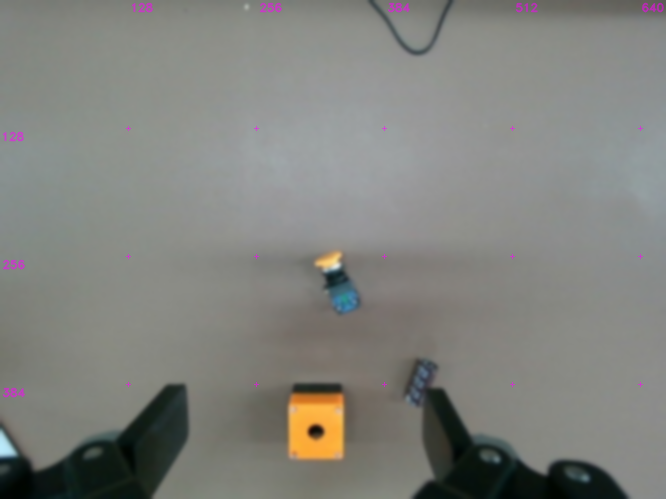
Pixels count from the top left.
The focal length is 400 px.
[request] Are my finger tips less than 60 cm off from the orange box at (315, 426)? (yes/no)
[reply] Yes
